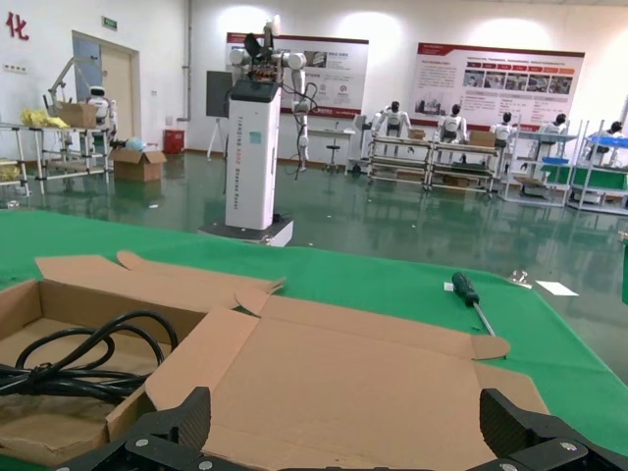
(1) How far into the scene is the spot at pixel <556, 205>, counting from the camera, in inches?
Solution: 215.0 inches.
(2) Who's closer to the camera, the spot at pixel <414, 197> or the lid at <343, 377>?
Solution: The lid at <343, 377>.
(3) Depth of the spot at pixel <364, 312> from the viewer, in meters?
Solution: 0.541 meters.
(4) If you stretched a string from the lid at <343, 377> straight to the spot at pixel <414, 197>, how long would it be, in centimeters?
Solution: 521.9 centimeters.
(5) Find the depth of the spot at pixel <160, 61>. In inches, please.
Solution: 252.3 inches.
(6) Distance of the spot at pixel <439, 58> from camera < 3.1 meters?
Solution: No.
